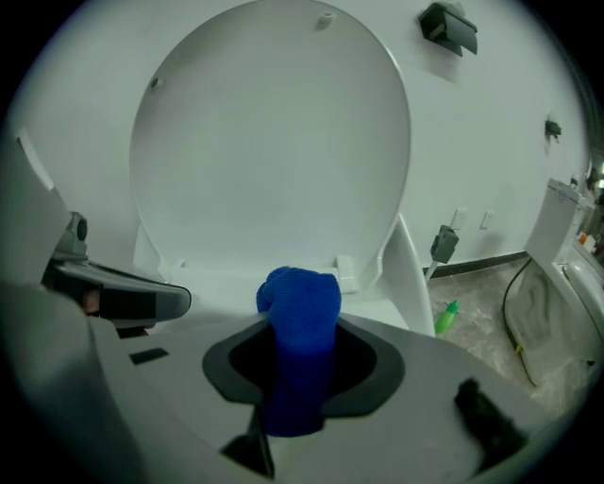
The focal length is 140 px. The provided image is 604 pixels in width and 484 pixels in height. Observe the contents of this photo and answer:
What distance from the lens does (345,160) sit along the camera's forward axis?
11.5cm

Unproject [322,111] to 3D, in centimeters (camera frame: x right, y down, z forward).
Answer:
(1.7, -11.9, 10.3)

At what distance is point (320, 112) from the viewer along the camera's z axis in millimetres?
104

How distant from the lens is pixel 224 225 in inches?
6.15

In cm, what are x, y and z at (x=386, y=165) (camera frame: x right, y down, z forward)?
(7.3, -6.6, 10.7)

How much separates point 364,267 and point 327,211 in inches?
2.76

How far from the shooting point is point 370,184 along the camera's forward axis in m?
0.117

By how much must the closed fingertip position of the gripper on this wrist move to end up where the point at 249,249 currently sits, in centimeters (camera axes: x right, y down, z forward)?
(-5.7, -4.3, 5.7)

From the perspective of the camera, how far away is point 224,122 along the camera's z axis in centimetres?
11.6

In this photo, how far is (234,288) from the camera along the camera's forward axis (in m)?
0.145

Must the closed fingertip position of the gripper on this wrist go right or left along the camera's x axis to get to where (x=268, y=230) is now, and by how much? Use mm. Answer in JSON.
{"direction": "left", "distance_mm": 31}

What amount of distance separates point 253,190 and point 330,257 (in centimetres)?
11.0

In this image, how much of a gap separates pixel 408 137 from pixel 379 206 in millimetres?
69

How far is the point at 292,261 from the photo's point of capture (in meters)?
0.164

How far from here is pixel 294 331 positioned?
0.066 metres

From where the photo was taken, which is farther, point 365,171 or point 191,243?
point 191,243

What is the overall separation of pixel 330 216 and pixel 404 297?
108mm

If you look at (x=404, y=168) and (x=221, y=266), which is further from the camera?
(x=221, y=266)

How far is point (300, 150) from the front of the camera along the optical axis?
0.394 ft

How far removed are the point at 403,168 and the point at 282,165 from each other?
0.112 meters

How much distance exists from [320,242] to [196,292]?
160mm

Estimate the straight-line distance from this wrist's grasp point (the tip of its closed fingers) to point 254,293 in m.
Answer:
0.055

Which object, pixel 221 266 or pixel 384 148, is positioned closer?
pixel 384 148

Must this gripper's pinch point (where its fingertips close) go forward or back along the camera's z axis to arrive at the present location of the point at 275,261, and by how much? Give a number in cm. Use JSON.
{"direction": "forward", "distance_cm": 5.9}

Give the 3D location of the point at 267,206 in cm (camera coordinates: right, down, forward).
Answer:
(-3.7, -3.6, 14.4)
